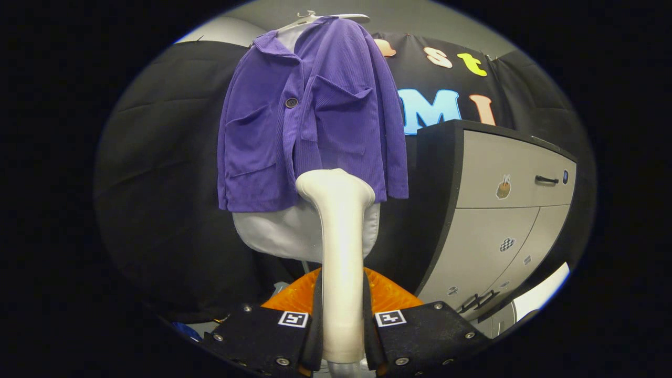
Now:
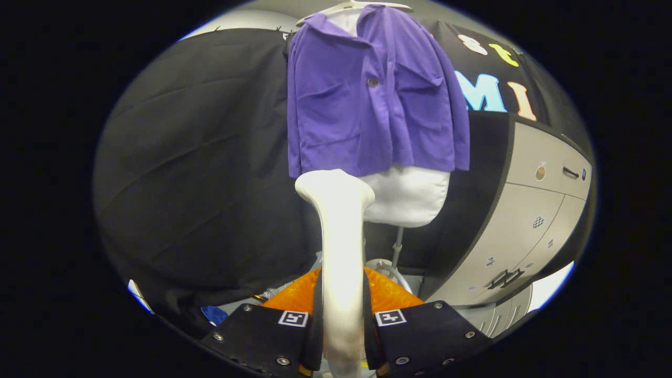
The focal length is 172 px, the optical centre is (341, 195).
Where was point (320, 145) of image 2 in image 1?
[240, 176]
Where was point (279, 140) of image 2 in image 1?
hidden
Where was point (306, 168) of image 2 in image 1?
[229, 201]
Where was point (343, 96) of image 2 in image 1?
[265, 120]
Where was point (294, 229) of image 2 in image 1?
[246, 259]
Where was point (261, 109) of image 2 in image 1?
[215, 133]
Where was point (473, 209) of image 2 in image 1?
[424, 239]
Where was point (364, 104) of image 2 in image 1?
[278, 128]
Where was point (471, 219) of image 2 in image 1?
[423, 250]
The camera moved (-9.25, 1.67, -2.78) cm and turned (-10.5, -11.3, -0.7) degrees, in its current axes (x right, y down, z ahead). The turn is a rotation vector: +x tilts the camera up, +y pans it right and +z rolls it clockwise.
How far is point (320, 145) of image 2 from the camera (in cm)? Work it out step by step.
In image 1: (240, 176)
Lens distortion: too large to triangulate
Estimated depth ≈ 33.8 cm
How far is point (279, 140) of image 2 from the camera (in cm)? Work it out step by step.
In image 1: hidden, so can't triangulate
Estimated depth ≈ 83.9 cm
